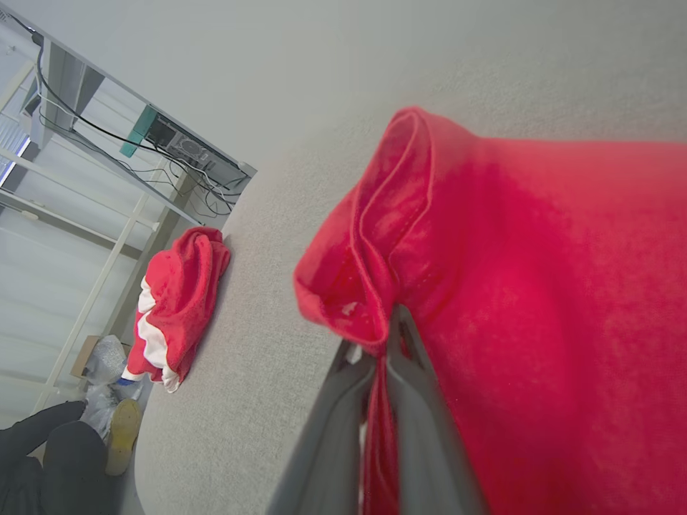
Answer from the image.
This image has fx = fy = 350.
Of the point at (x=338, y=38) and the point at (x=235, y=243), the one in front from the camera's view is the point at (x=235, y=243).
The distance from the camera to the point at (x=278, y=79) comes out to 770 mm.
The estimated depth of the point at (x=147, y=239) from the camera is 2505 mm.
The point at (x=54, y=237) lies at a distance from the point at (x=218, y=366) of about 2567 mm.
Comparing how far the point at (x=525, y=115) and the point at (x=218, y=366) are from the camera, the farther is the point at (x=218, y=366).
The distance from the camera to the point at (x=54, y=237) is 2279 mm.
